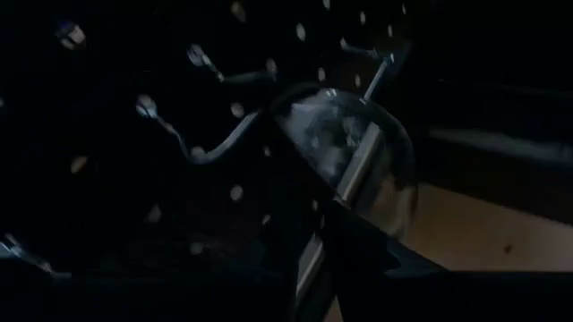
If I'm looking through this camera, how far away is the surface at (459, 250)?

19.9 cm.

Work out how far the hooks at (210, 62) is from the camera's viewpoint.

13.5 cm.

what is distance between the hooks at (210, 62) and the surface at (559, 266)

22.7 cm.

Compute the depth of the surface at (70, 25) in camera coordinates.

9.7 cm.

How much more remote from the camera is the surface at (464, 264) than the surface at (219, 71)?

5.5 cm.

